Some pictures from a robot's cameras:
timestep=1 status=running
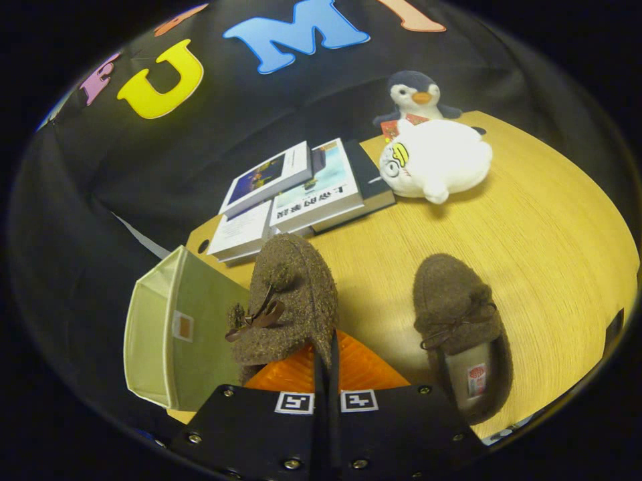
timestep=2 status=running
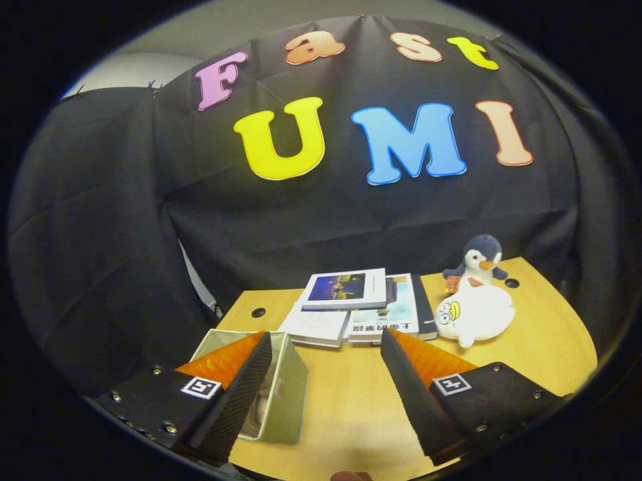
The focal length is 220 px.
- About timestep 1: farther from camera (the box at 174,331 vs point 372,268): point 372,268
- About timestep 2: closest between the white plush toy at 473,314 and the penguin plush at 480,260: white plush toy
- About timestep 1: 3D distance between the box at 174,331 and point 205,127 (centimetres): 59.2
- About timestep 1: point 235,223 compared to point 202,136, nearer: point 235,223
